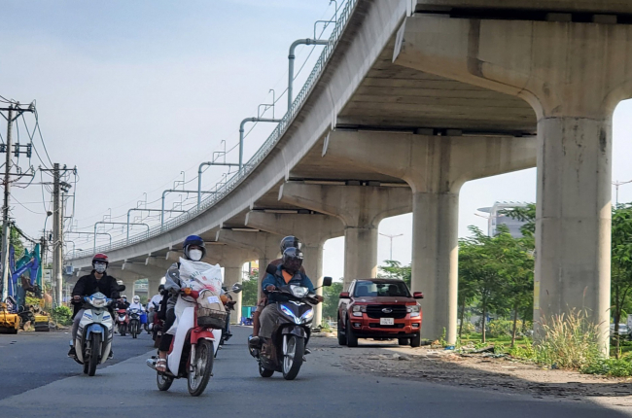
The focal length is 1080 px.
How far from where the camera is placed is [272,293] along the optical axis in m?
13.3

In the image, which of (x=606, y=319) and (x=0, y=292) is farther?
(x=0, y=292)

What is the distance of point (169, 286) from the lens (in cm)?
1097

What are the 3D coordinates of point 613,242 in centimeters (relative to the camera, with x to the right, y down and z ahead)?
(1080, 122, 3919)

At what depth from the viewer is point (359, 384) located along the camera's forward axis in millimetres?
12844

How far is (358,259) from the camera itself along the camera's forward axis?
45250mm

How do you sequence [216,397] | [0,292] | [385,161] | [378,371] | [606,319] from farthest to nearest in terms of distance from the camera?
1. [0,292]
2. [385,161]
3. [606,319]
4. [378,371]
5. [216,397]

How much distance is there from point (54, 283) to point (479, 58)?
142ft

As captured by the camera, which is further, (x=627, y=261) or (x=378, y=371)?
(x=627, y=261)

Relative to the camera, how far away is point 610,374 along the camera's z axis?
14.9m

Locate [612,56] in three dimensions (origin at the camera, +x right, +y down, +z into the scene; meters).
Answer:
(5.31, -2.73, 19.33)

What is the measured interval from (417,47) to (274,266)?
24.2 feet

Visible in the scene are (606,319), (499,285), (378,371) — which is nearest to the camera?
(378,371)

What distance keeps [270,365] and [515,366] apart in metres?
5.38

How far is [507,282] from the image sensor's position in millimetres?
51406

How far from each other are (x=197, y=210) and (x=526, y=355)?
56.8m

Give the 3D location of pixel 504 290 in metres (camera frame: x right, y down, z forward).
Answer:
(8.95, 3.86, 51.28)

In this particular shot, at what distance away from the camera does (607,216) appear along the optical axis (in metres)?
19.2

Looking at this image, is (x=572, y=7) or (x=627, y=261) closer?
(x=572, y=7)

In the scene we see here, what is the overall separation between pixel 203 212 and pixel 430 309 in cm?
4134

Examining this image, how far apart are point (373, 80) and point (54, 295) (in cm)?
3600

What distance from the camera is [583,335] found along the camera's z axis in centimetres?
1753

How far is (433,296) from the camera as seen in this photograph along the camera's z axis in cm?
3192
